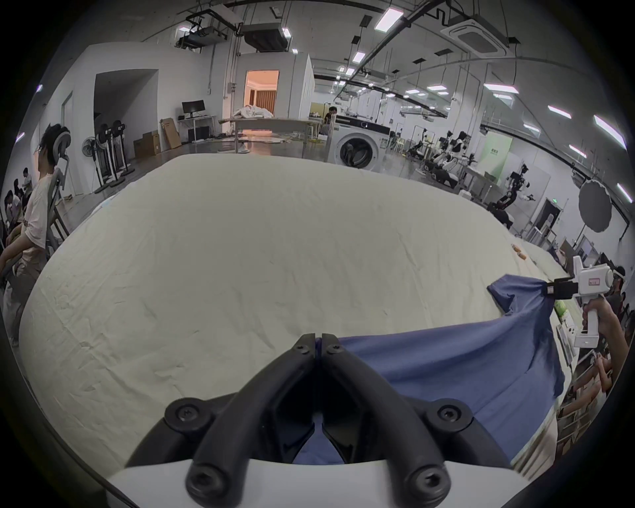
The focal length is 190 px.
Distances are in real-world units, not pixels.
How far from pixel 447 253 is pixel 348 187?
15.41 inches

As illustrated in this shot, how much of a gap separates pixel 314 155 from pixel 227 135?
11.389 ft

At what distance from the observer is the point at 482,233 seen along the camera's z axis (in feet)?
1.917

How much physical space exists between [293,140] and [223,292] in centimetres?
572.2

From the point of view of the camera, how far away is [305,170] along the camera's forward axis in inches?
27.70

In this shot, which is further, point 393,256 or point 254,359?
point 393,256

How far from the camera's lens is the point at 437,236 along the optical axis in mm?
476

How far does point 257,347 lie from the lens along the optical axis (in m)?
0.198

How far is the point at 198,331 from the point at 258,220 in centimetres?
26.3

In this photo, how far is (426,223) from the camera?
1.713 ft

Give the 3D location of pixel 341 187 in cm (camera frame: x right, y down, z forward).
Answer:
(7.9, -22.9, 61.1)

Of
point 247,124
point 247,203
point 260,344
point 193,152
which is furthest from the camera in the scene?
point 193,152

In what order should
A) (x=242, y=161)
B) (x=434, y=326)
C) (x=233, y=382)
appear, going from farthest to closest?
(x=242, y=161), (x=434, y=326), (x=233, y=382)

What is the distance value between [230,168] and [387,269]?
2.177 ft

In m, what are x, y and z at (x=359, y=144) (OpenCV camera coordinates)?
(0.446, -1.180, 1.760)

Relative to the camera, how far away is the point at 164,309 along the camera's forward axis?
19.7 cm

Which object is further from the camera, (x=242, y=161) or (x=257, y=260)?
(x=242, y=161)

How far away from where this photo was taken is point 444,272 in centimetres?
35.8

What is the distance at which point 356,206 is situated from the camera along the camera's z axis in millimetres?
517

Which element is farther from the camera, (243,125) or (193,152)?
(193,152)

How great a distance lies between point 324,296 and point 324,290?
0.012 meters

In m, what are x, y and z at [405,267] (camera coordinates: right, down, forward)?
(0.177, 0.026, 0.350)

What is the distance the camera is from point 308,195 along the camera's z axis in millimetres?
522
